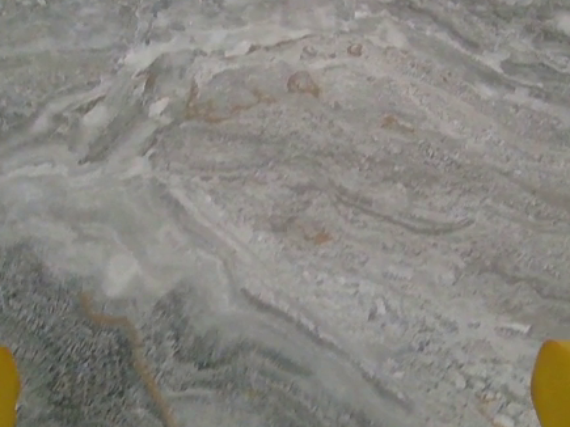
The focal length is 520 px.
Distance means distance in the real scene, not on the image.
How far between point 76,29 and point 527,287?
0.713 feet

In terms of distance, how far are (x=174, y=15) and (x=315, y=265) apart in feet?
0.482

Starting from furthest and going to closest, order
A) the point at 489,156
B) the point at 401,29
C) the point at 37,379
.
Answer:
the point at 401,29 > the point at 489,156 > the point at 37,379

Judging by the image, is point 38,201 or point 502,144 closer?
point 38,201

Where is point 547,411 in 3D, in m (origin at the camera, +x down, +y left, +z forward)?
(0.035, -0.046, 0.094)

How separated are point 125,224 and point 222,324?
0.164 feet

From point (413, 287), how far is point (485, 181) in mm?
55

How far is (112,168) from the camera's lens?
189 millimetres

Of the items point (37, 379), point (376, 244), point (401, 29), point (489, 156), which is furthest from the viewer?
point (401, 29)

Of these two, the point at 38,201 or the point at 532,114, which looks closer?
the point at 38,201

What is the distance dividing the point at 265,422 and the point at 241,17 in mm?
181

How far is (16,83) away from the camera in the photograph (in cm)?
21.2

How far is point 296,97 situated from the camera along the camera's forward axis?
0.701ft

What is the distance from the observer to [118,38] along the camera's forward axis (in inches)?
9.07

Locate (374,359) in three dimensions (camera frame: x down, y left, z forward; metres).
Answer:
(0.043, -0.026, 0.156)

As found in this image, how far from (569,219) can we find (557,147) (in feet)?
0.113

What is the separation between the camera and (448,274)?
172mm

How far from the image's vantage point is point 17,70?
0.216 metres

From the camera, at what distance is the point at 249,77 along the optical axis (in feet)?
0.719

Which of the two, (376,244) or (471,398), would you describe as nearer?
(471,398)

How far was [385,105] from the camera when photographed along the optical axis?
0.700 feet

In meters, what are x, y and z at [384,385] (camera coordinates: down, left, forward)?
(0.049, -0.028, 0.152)

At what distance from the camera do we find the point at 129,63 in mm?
221
